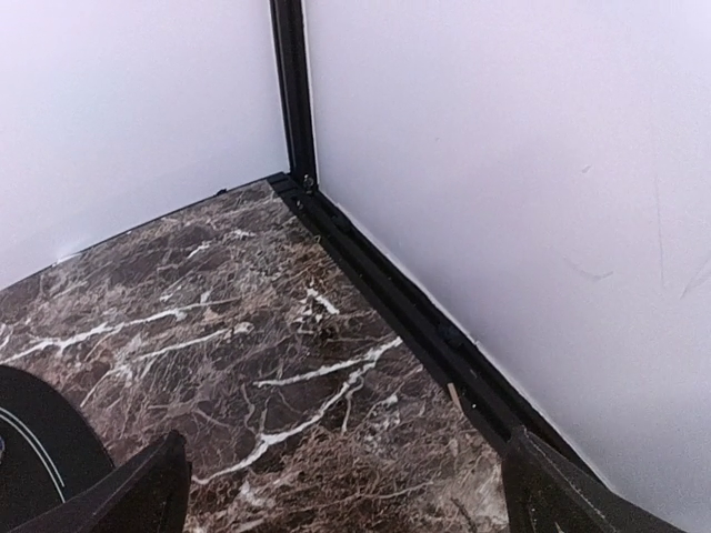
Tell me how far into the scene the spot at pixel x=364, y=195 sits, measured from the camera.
41.4 cm

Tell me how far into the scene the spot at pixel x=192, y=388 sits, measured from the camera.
26.6 cm

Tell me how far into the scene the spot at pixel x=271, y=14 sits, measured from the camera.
37.3 cm

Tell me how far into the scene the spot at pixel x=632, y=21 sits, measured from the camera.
11.6 cm

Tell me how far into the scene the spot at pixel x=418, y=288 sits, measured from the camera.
37.3 cm

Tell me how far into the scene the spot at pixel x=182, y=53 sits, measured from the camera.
35.6 cm

